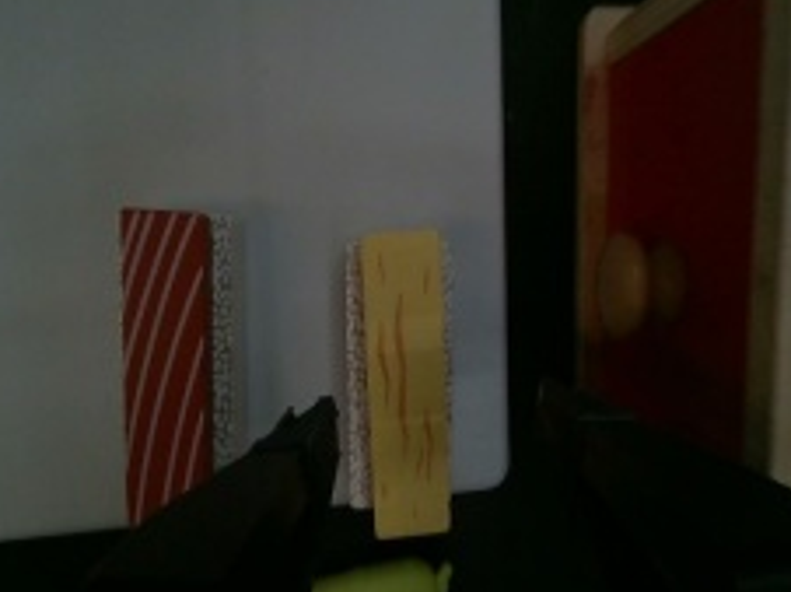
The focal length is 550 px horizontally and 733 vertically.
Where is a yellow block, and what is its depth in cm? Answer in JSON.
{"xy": [404, 313], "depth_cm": 18.2}
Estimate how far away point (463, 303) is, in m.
0.215
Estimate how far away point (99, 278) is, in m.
0.200
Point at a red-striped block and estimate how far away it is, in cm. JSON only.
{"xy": [166, 253], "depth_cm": 17.2}
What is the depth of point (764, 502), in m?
0.082
